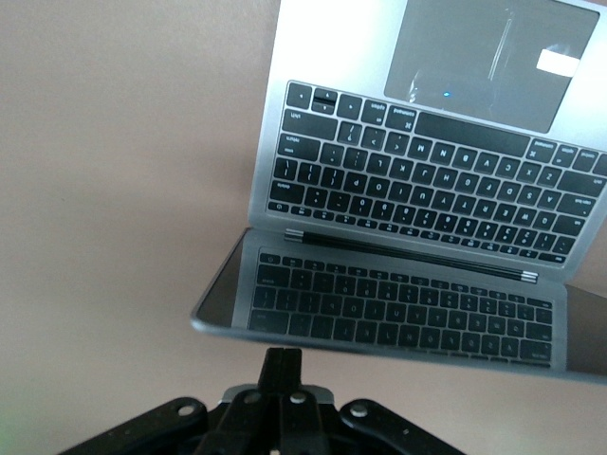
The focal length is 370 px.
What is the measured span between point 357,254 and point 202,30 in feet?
0.677

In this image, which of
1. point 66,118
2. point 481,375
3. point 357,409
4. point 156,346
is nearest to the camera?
point 357,409

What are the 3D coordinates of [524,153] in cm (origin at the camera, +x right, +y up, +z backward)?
(17.4, 6.3, -29.0)

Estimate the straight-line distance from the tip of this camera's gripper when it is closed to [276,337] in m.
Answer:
0.053

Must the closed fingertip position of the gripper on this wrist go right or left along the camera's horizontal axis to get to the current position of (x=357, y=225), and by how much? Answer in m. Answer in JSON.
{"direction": "right", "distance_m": 0.053}

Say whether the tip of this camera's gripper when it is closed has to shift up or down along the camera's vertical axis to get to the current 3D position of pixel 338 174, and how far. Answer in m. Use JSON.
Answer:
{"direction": "up", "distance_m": 0.107}

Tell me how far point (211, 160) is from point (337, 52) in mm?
124

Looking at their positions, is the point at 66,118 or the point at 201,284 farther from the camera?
the point at 201,284

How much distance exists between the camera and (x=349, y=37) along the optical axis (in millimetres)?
255

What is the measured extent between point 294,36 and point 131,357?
0.328 metres

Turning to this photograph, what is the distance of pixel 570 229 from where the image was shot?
31.7cm

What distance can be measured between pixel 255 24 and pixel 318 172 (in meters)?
0.114

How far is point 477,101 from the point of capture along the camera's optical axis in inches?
10.79

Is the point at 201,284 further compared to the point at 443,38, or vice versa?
the point at 201,284

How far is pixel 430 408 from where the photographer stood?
402 mm

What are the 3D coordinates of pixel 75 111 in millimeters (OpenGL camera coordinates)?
(-173, 90, -273)

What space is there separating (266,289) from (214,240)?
90 millimetres

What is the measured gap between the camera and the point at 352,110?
0.897 ft

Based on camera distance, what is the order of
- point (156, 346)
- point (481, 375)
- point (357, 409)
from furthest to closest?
point (481, 375)
point (156, 346)
point (357, 409)

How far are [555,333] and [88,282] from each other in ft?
1.279

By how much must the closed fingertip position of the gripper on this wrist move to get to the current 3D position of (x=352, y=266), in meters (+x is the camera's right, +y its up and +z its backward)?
(0.047, 0.034, -0.134)

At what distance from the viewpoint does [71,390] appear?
37.7cm

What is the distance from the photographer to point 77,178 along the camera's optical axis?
11.53 inches

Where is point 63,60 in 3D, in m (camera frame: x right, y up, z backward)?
(-0.174, 0.122, -0.260)

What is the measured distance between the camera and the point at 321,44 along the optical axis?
256 mm

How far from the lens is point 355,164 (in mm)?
289

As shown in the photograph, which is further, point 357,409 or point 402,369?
point 402,369
